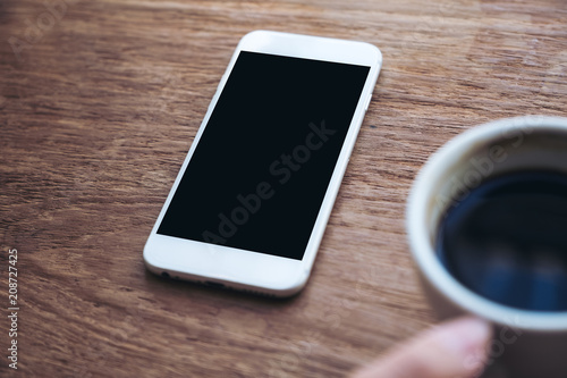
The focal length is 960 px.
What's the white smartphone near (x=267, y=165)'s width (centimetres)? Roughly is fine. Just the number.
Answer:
6
